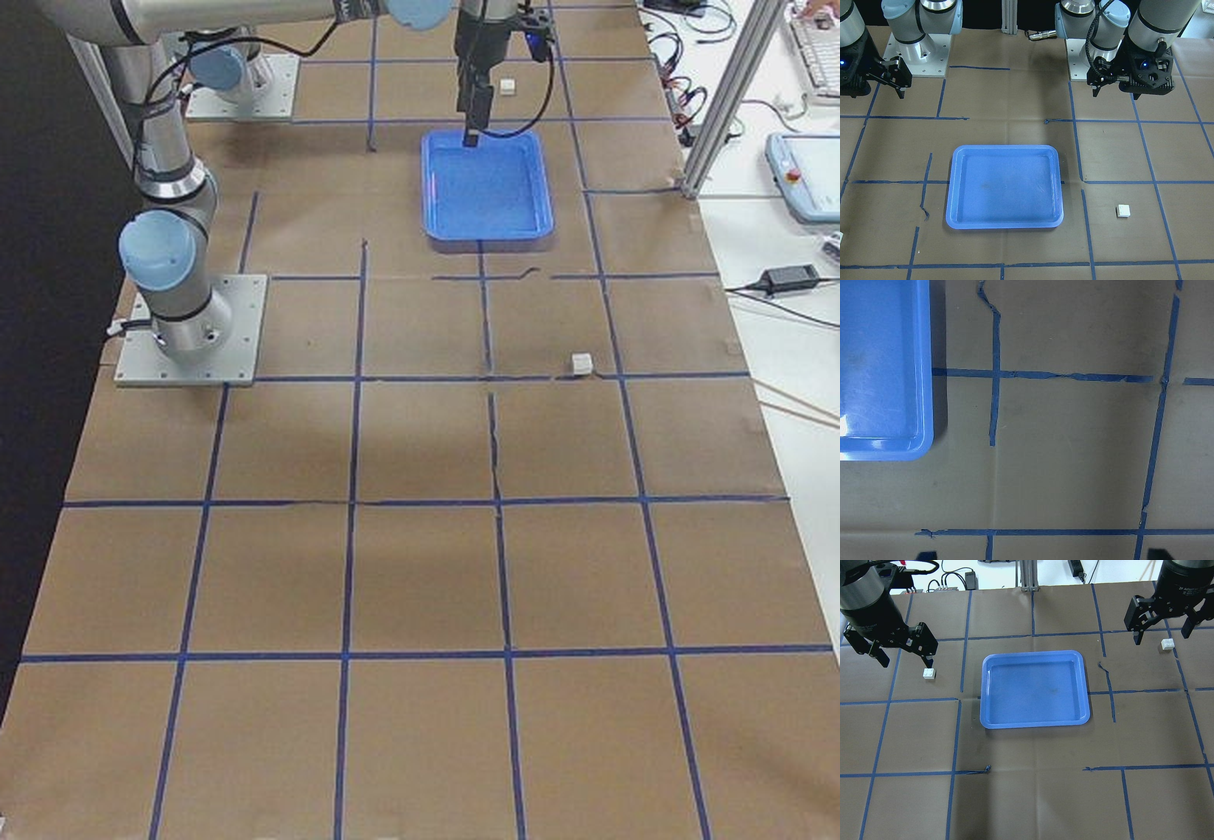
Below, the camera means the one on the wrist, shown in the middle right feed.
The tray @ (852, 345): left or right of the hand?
left
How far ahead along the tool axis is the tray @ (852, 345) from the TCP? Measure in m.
0.298m
